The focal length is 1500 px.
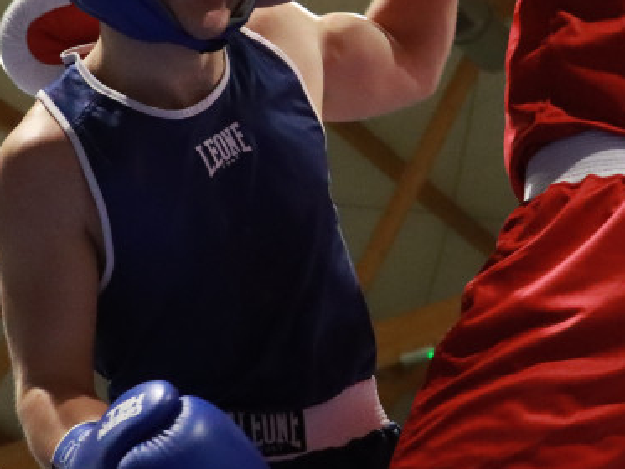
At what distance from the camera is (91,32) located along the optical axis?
5.84 ft

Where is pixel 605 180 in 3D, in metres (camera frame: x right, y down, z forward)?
(0.27, -0.05, 1.35)

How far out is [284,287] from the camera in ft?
5.25

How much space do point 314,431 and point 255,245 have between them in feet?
0.68

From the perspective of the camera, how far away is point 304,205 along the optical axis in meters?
1.63

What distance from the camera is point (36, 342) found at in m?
1.48

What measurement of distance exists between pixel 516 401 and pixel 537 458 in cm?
5

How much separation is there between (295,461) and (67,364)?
27 cm

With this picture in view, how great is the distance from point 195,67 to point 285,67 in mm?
142

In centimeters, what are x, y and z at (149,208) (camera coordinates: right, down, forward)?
(-16, -3, 154)

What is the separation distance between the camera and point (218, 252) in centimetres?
156

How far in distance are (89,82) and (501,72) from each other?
19.0ft

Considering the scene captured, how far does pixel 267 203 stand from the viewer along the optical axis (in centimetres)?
160

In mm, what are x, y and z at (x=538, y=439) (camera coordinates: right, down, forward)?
(185, 169, 1218)

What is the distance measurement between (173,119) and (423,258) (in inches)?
302

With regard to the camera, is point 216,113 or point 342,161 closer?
point 216,113

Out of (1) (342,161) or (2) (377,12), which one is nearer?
(2) (377,12)

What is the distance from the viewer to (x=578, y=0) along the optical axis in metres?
1.44

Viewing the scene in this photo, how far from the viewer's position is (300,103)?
1700 millimetres

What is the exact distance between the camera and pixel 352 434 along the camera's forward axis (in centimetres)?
161

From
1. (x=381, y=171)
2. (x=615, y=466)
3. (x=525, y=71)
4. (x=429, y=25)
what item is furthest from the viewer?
(x=381, y=171)

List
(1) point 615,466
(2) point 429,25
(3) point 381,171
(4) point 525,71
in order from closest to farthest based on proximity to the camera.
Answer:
(1) point 615,466 < (4) point 525,71 < (2) point 429,25 < (3) point 381,171

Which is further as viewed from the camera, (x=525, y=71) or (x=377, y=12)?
(x=377, y=12)
